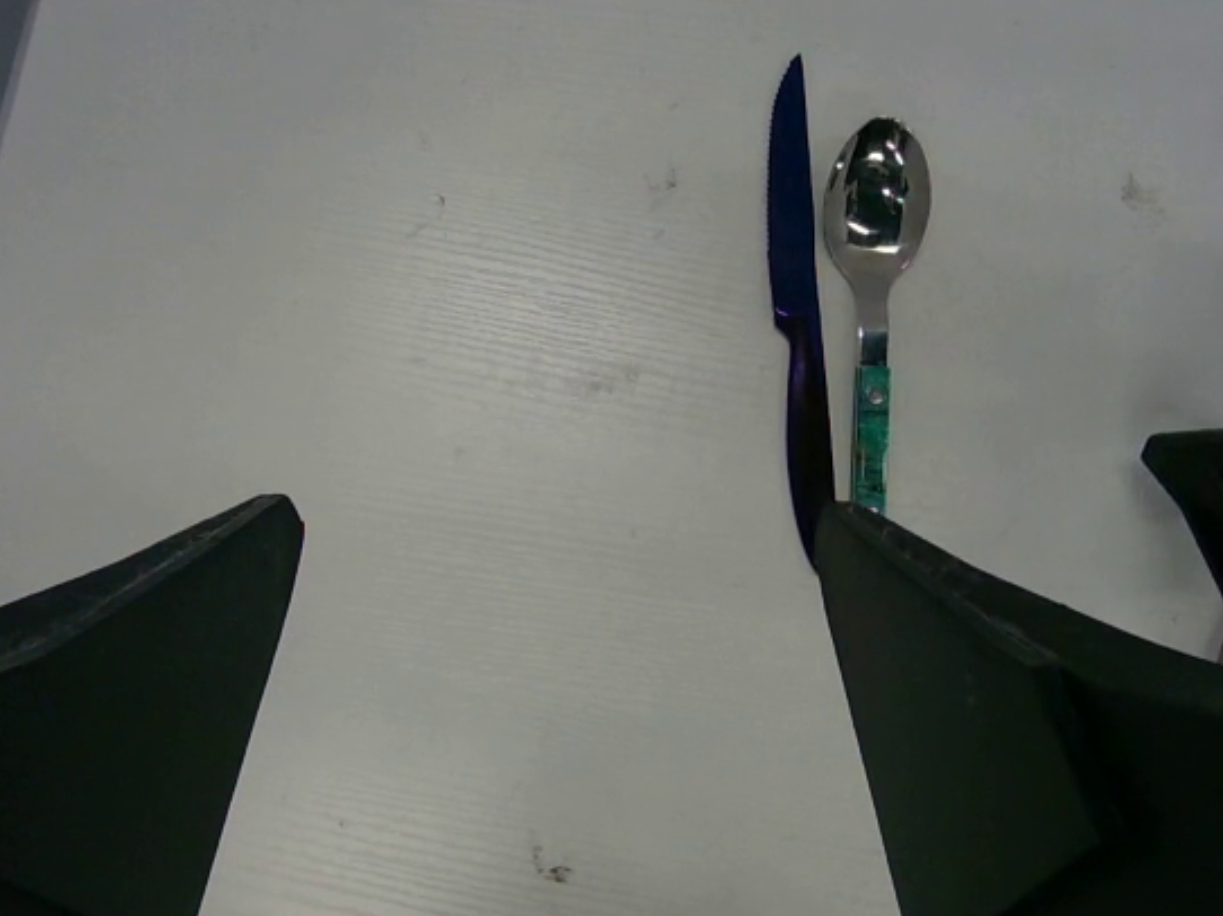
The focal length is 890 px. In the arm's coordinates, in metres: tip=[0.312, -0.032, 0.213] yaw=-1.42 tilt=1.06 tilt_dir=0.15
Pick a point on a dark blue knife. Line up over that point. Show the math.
Dark blue knife: pixel (790, 292)
Spot straight below the gripper: (573, 552)
Offset right in the picture ≈ 0.085 m
Offset up in the picture ≈ 0.103 m
Picture right, in the arm's axes = (cos(yaw), sin(yaw)) = (cos(-1.42), sin(-1.42)) = (0.150, -0.989)
Picture up, in the arm's axes = (-sin(yaw), cos(yaw)) = (0.989, 0.150)
Move = offset right × picture right + offset up × picture up = 0.085 × (0.150, -0.989) + 0.103 × (0.989, 0.150) = (0.115, -0.069) m
Target = tip + move = (0.312, -0.032) + (0.115, -0.069) = (0.427, -0.101) m
Distance to move = √(0.115² + (-0.069)²) = 0.134 m
Lined up to begin with (within 0.02 m)? 0.134 ≥ 0.02, so no
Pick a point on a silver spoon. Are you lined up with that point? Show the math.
Silver spoon: pixel (874, 269)
Spot straight below the gripper: (573, 552)
Offset right in the picture ≈ 0.116 m
Offset up in the picture ≈ 0.109 m
Picture right, in the arm's axes = (cos(yaw), sin(yaw)) = (cos(-1.42), sin(-1.42)) = (0.150, -0.989)
Picture up, in the arm's axes = (-sin(yaw), cos(yaw)) = (0.989, 0.150)
Move = offset right × picture right + offset up × picture up = 0.116 × (0.150, -0.989) + 0.109 × (0.989, 0.150) = (0.125, -0.098) m
Target = tip + move = (0.312, -0.032) + (0.125, -0.098) = (0.437, -0.130) m
Distance to move = √(0.125² + (-0.098)²) = 0.159 m
Lined up (within 0.02 m)? 0.159 ≥ 0.02, so no
